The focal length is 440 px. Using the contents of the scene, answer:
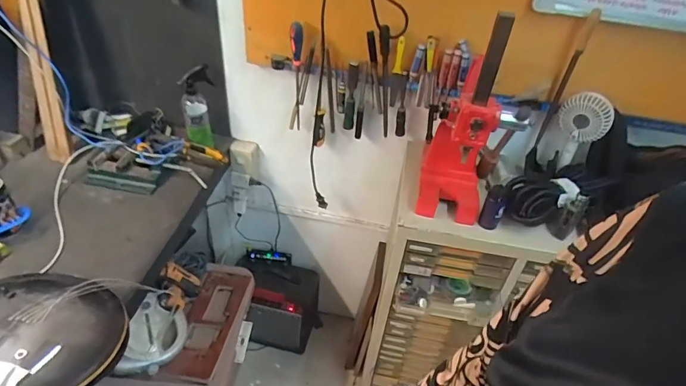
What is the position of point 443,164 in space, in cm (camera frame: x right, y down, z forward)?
(23.0, -6.5, 99.7)

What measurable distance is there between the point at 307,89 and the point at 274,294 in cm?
72.8

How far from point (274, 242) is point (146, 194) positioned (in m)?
0.541

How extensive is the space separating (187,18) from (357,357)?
120.6 cm

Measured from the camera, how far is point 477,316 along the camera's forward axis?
0.974 m

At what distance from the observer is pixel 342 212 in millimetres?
1425

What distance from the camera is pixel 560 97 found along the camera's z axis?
1.040m

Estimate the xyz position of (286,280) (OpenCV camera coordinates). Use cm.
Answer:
(-19.6, 30.6, 151.6)

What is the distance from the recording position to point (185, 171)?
113.2 cm

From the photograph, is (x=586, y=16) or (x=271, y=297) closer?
(x=586, y=16)

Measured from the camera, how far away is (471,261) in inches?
37.66

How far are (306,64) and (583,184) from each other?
26.92 inches

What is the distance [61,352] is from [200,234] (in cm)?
85.9

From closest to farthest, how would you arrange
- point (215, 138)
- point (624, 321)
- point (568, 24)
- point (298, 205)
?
1. point (624, 321)
2. point (568, 24)
3. point (215, 138)
4. point (298, 205)

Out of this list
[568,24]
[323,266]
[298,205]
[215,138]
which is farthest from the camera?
[323,266]

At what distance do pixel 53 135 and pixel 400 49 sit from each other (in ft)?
3.036

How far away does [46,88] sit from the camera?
3.498ft

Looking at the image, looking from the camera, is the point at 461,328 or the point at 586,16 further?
the point at 461,328

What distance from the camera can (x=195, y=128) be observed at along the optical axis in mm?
1200

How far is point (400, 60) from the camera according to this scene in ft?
3.584

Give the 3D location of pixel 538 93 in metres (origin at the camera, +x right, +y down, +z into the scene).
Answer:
(0.460, -0.233, 1.023)

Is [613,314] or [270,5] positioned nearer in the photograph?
[613,314]

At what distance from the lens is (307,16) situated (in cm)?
91.6
